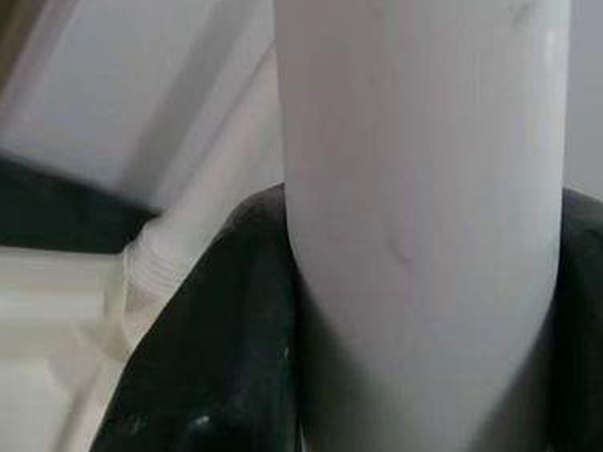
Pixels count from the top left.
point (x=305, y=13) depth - 6.4 centimetres
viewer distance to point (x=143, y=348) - 6.6 centimetres
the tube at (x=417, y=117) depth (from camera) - 6.0 centimetres
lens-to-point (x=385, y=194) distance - 6.2 centimetres
